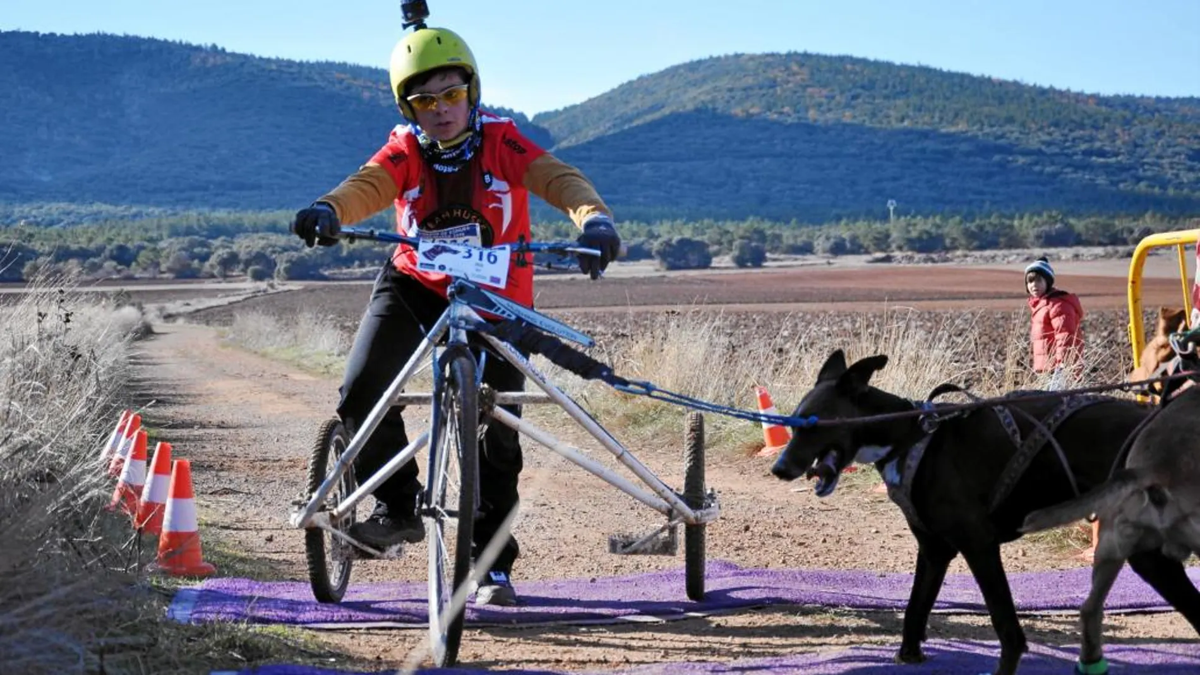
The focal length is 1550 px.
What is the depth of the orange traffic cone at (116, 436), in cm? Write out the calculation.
Opposite edges: (129, 408), (102, 462)
Physical size ≈ 38.5 cm
Apparent size = √((129 - 102)² + (462 - 408)²) = 60 px
Depth = focal length · physical size / apparent size = 1550 · 38.5 / 60 = 994.6 cm
